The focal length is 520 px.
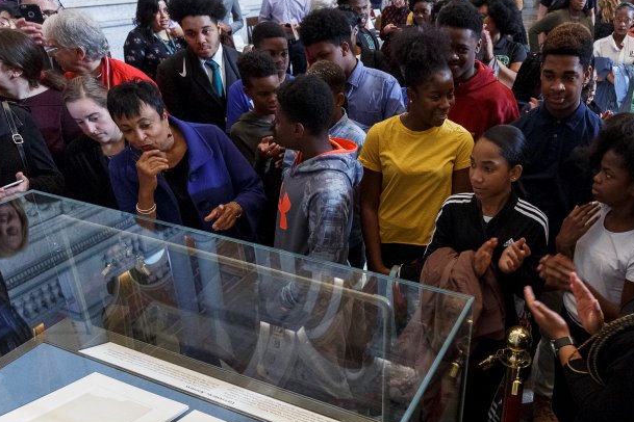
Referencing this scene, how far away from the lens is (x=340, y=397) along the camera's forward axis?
1.46 meters

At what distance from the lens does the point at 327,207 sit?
6.62 feet

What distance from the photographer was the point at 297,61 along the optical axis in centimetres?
440

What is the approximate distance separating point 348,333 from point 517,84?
2.84 metres

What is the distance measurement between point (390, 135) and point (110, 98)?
3.71 ft

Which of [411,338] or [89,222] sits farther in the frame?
[89,222]

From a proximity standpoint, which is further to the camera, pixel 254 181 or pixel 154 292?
pixel 254 181

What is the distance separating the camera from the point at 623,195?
1.65m

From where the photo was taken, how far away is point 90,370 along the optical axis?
1.72 meters

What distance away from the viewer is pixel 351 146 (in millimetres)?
2298

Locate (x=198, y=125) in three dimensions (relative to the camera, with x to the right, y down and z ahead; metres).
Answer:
(-0.50, -0.37, 2.51)

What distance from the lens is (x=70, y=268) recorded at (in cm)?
215

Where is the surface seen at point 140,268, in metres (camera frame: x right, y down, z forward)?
(-0.61, 0.22, 2.03)

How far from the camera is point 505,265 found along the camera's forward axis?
173 centimetres

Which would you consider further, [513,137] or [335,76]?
[335,76]

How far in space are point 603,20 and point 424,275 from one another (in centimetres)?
488

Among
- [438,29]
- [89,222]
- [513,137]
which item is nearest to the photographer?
[513,137]

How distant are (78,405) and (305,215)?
0.97 metres

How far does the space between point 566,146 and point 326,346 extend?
1.47 meters

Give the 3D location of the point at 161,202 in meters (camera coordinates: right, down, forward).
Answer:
(-0.64, -0.03, 2.45)

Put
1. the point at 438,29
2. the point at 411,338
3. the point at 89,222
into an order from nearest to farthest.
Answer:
1. the point at 411,338
2. the point at 89,222
3. the point at 438,29

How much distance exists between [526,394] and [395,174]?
1.50m

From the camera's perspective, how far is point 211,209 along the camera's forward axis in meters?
2.47
